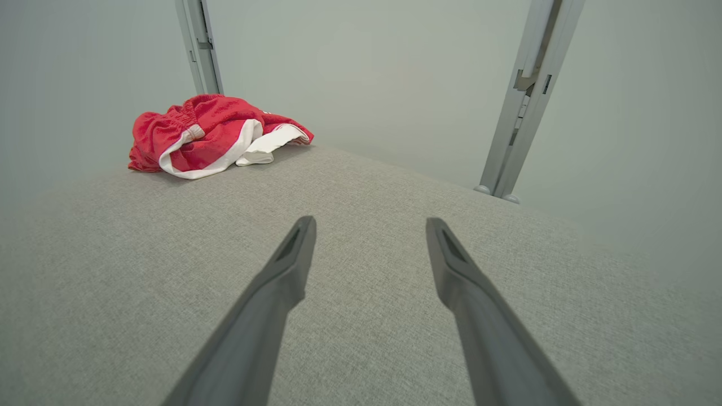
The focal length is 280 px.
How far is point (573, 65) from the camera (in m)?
0.487
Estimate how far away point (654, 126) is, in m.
0.460
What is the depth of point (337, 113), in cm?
80.9
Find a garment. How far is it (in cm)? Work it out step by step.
Pixel: (203, 135)
Opposite edges: (130, 152), (285, 117)
Size in the image = √((285 − 130)² + (152 − 117)²) = 159 px
Real size ≈ 24.0 cm
Depth = focal length × real size / size in the image = 280 × 24.0 / 159 = 42.3 cm
